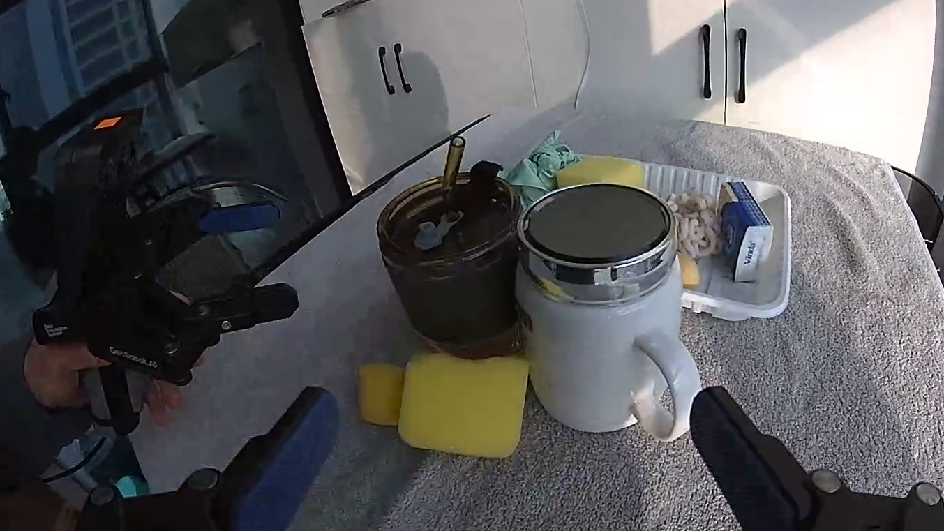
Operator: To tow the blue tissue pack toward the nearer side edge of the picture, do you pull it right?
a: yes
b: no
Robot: a
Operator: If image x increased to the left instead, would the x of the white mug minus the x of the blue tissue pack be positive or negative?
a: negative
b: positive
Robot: b
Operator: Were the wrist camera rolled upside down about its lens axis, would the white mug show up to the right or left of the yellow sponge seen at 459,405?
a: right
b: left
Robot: b
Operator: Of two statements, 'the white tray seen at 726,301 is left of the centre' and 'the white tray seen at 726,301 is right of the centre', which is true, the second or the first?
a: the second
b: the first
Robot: a
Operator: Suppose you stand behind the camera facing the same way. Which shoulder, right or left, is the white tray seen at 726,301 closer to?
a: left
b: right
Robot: b
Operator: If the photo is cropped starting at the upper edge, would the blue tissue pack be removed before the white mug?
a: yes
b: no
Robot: a
